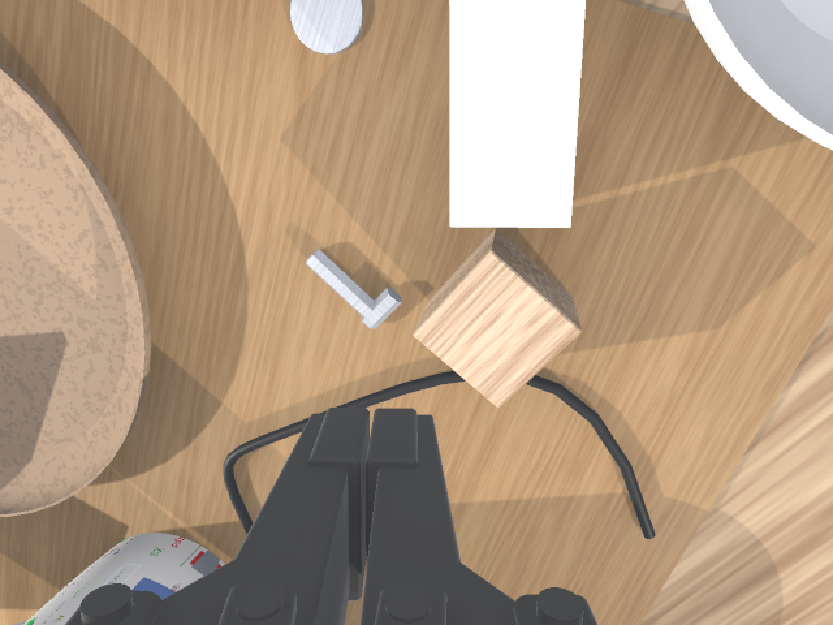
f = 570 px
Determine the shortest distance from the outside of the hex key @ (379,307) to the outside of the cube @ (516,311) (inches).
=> 0.4 in
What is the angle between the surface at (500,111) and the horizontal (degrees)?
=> 0 deg
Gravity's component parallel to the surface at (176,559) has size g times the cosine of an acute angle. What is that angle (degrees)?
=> 8 deg
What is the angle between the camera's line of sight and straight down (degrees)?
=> 21 deg
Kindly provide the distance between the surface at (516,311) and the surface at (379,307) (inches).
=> 2.2 in
